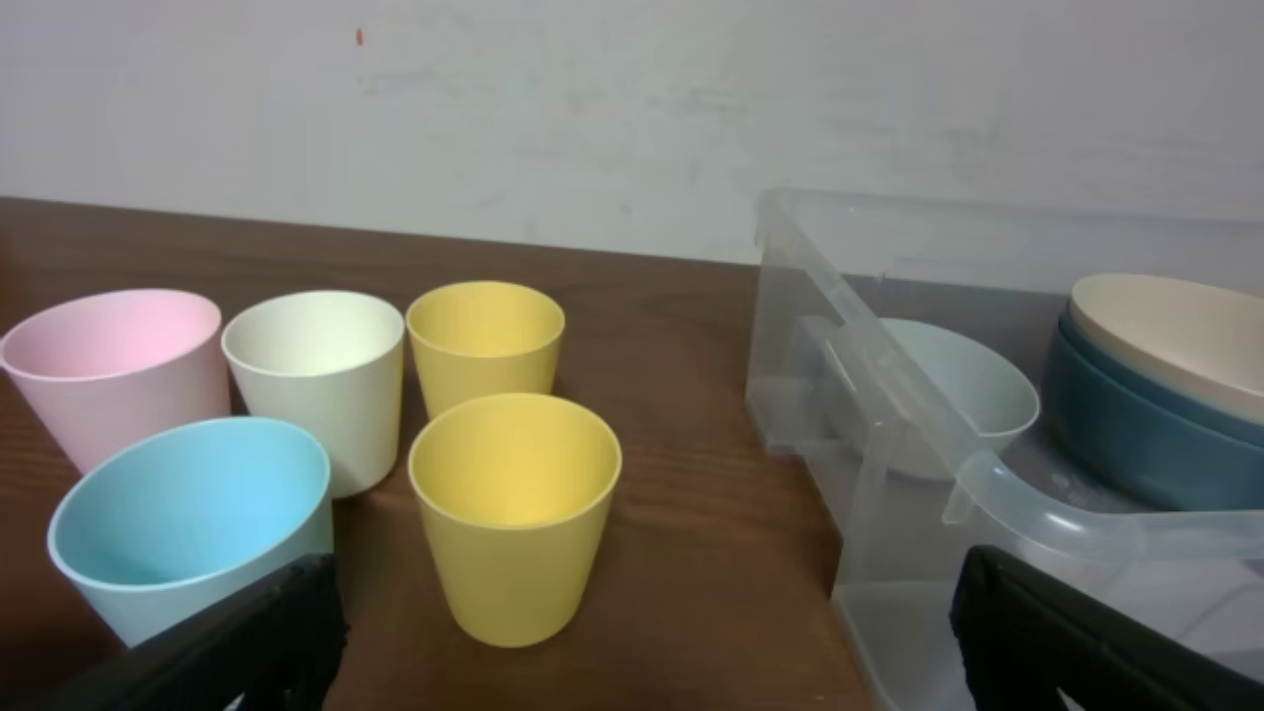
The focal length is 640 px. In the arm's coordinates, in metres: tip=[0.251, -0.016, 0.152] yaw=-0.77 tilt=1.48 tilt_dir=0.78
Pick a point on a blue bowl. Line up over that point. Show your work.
Blue bowl: at (1191, 471)
Where the gripper would land: below the picture
Error right in the picture ≈ 0.310 m
Error up in the picture ≈ 0.189 m
Picture right, in the arm's axes = (cos(yaw), sin(yaw)) = (cos(-0.77), sin(-0.77)) = (0.718, -0.696)
Picture up, in the arm's axes = (-sin(yaw), cos(yaw)) = (0.696, 0.718)
Move = error right · picture right + error up · picture up = 0.310 · (0.718, -0.696) + 0.189 · (0.696, 0.718) = (0.354, -0.080) m
New position = tip + move = (0.251, -0.016) + (0.354, -0.080) = (0.605, -0.096) m
Length of the move = √(0.354² + (-0.080)²) = 0.363 m
Lined up to begin with (within 0.02 m)? 0.363 ≥ 0.02, so no
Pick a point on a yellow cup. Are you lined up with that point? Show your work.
Yellow cup: at (516, 457)
Where the gripper would land: below the picture
Error right in the picture ≈ -0.036 m
Error up in the picture ≈ 0.146 m
Picture right, in the arm's axes = (cos(yaw), sin(yaw)) = (cos(-0.77), sin(-0.77)) = (0.718, -0.696)
Picture up, in the arm's axes = (-sin(yaw), cos(yaw)) = (0.696, 0.718)
Move = error right · picture right + error up · picture up = -0.036 · (0.718, -0.696) + 0.146 · (0.696, 0.718) = (0.076, 0.130) m
New position = tip + move = (0.251, -0.016) + (0.076, 0.130) = (0.327, 0.114) m
Length of the move = √(0.076² + 0.130²) = 0.151 m
Lined up (within 0.02 m)? 0.151 ≥ 0.02, so no
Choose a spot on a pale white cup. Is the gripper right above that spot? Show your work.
Pale white cup: at (313, 342)
Where the gripper would land: below the picture
Error right in the picture ≈ -0.150 m
Error up in the picture ≈ 0.217 m
Picture right, in the arm's axes = (cos(yaw), sin(yaw)) = (cos(-0.77), sin(-0.77)) = (0.718, -0.696)
Picture up, in the arm's axes = (-sin(yaw), cos(yaw)) = (0.696, 0.718)
Move = error right · picture right + error up · picture up = -0.150 · (0.718, -0.696) + 0.217 · (0.696, 0.718) = (0.043, 0.260) m
New position = tip + move = (0.251, -0.016) + (0.043, 0.260) = (0.294, 0.244) m
Length of the move = √(0.043² + 0.260²) = 0.264 m
Lined up (within 0.02 m)? 0.264 ≥ 0.02, so no
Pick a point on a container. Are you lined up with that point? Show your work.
Container: at (968, 267)
Where the gripper would land: below the picture
Error right in the picture ≈ 0.220 m
Error up in the picture ≈ 0.308 m
Picture right, in the arm's axes = (cos(yaw), sin(yaw)) = (cos(-0.77), sin(-0.77)) = (0.718, -0.696)
Picture up, in the arm's axes = (-sin(yaw), cos(yaw)) = (0.696, 0.718)
Move = error right · picture right + error up · picture up = 0.220 · (0.718, -0.696) + 0.308 · (0.696, 0.718) = (0.372, 0.068) m
New position = tip + move = (0.251, -0.016) + (0.372, 0.068) = (0.623, 0.052) m
Length of the move = √(0.372² + 0.068²) = 0.378 m
Lined up (within 0.02 m)? 0.378 ≥ 0.02, so no
